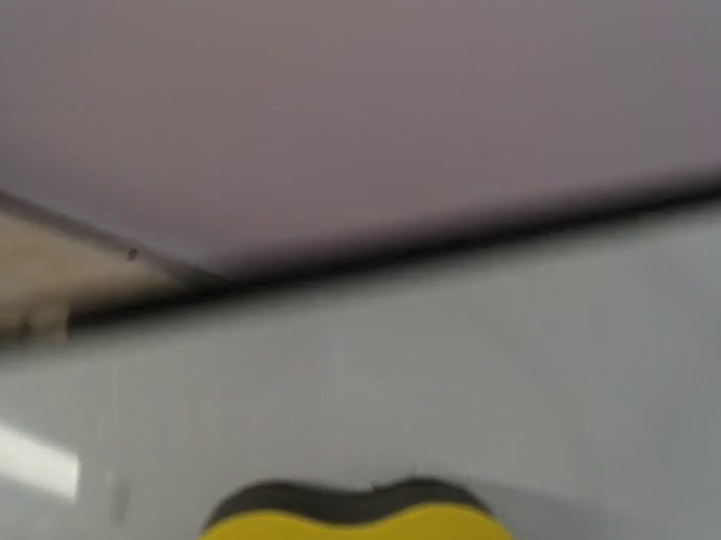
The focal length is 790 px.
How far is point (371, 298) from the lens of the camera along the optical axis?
0.384 feet

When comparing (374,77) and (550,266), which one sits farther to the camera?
(374,77)

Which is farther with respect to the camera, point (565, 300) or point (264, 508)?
point (565, 300)

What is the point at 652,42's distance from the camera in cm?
34.2

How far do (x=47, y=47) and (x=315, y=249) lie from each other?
236 millimetres

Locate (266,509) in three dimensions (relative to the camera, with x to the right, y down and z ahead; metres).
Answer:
(-0.010, 0.026, 0.084)

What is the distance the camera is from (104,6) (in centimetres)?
46.7

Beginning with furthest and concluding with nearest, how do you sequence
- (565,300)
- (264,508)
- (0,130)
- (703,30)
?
(0,130)
(703,30)
(565,300)
(264,508)

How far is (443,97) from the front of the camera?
40.3 centimetres

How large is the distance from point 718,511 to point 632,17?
279mm

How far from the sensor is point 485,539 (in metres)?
0.085

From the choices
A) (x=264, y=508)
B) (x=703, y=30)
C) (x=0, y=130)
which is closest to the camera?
(x=264, y=508)

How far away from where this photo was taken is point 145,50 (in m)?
0.472

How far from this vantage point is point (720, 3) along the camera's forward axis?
0.320 metres

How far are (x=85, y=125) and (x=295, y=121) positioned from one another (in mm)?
179

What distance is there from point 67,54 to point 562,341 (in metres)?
0.476

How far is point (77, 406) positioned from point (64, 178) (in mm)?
517

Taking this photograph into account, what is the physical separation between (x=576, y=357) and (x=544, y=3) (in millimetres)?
278

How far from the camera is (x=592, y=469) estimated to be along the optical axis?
0.373 feet

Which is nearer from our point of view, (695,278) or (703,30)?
(695,278)

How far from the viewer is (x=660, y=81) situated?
1.147 ft

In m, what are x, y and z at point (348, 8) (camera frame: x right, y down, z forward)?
(-0.006, -0.136, 0.399)

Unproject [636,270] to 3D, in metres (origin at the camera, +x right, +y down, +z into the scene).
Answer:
(0.045, 0.000, 0.125)
